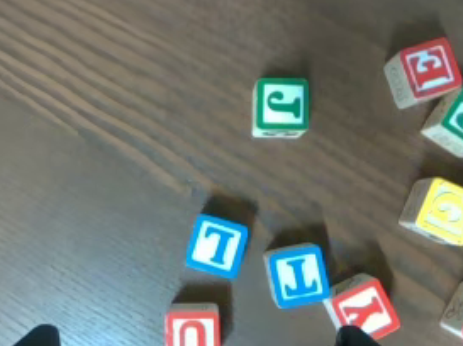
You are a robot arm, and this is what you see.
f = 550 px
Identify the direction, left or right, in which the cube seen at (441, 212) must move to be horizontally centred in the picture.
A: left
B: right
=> A
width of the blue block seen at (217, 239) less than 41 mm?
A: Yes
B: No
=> A
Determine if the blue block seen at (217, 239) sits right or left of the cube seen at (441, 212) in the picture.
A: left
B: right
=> A
